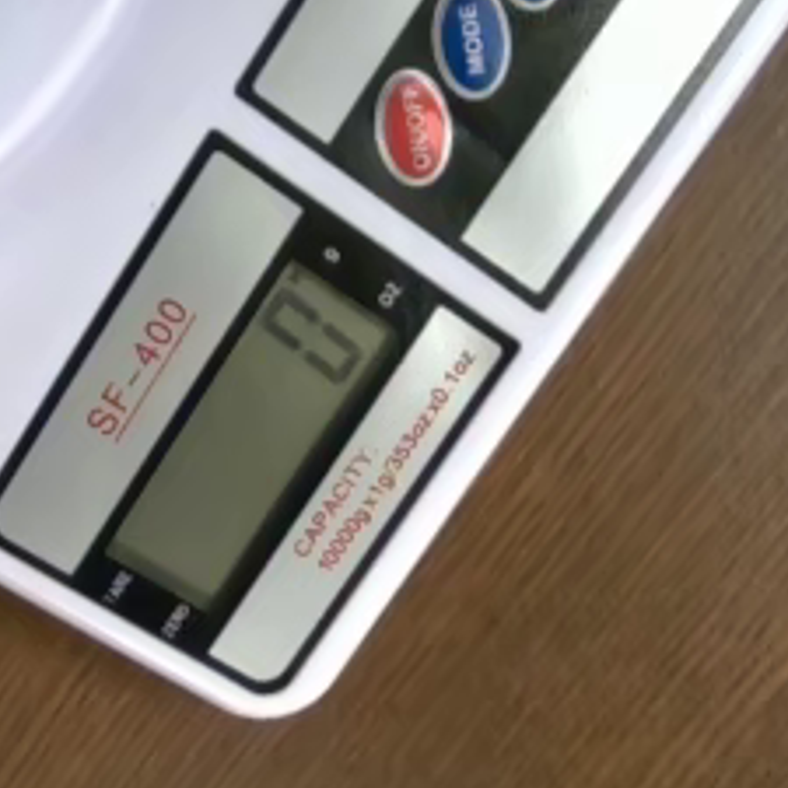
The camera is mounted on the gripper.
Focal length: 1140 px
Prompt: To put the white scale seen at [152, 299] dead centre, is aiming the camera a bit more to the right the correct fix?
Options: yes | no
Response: no

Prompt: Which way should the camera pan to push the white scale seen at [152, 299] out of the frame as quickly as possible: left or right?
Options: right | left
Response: right

